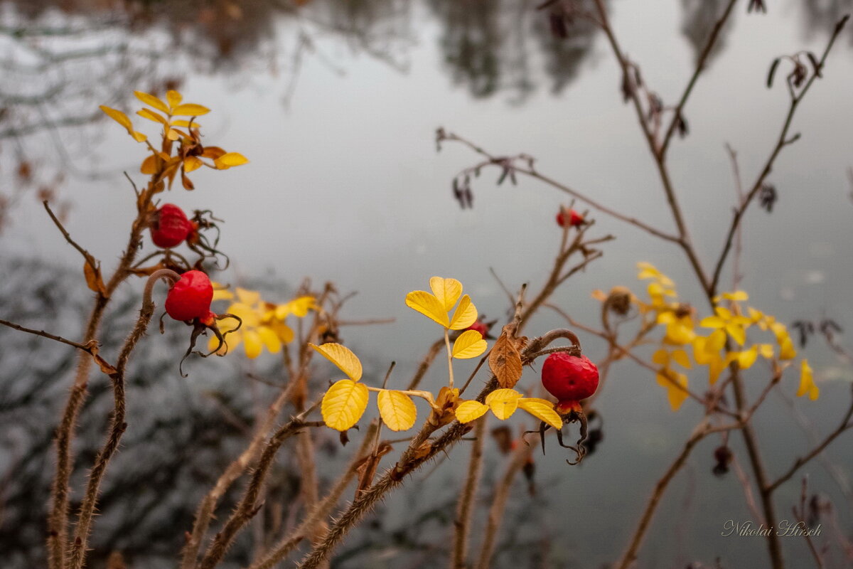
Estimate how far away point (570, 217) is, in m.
0.51
